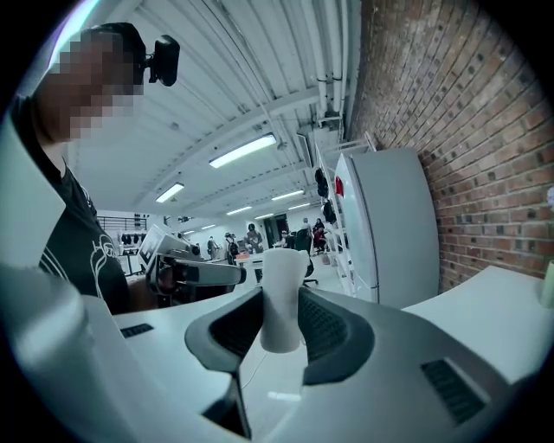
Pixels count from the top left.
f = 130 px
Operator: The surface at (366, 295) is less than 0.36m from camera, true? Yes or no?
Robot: No
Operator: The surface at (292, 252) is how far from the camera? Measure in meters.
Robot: 0.11m
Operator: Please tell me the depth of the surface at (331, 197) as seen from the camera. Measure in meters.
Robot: 1.31m
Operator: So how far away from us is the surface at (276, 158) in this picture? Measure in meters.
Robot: 3.01m
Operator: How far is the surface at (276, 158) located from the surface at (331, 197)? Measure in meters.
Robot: 2.22m
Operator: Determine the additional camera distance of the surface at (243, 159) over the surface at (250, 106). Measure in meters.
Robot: 1.22m
